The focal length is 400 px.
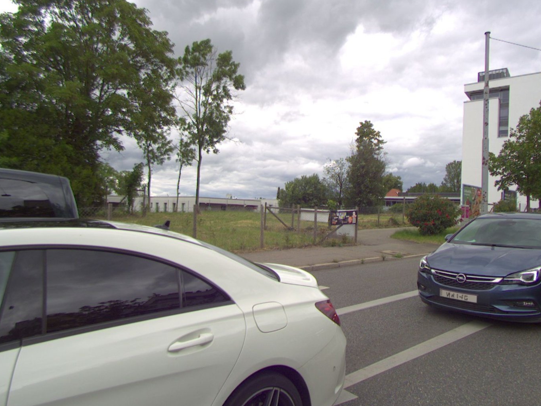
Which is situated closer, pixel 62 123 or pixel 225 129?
pixel 62 123

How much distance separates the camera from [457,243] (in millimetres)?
5930

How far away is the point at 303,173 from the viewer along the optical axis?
184 ft

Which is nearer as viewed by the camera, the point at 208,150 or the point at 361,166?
the point at 208,150

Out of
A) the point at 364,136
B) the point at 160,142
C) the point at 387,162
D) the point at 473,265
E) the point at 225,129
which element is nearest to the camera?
the point at 473,265

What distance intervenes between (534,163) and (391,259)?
19357 millimetres

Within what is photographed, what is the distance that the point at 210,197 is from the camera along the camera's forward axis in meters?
61.2

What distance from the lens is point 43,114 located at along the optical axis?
2270cm

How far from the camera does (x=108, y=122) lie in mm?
24610

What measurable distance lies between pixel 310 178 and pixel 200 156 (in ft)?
88.0

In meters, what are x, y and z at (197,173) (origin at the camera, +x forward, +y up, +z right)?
(33.24, 2.32, -6.08)

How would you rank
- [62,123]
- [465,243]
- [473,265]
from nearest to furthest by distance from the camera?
[473,265], [465,243], [62,123]

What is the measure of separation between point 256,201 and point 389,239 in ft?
168

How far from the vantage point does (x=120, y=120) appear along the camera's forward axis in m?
28.1

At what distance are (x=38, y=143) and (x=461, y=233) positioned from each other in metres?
21.9

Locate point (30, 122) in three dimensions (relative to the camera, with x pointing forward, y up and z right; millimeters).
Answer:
(22012, 4242, -13182)

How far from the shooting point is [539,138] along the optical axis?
25656mm

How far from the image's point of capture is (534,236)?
6.38 metres

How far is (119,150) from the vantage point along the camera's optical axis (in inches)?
943

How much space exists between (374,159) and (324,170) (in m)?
7.64

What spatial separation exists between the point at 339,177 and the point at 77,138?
1628 inches

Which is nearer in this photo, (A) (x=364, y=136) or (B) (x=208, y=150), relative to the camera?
(B) (x=208, y=150)

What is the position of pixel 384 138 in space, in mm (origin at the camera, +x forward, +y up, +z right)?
(66959, 10600, 19484)
